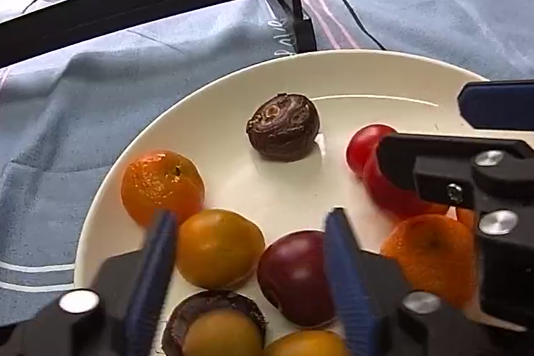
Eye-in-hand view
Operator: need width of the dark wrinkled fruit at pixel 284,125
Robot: around 3.8cm
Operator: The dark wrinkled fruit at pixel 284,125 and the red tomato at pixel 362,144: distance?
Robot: around 4.5cm
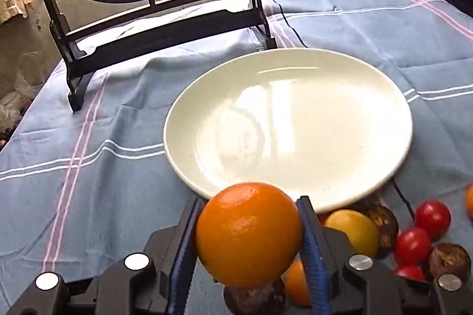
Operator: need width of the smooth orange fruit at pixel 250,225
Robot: around 3.5cm
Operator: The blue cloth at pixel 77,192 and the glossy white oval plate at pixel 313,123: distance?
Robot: around 27.6cm
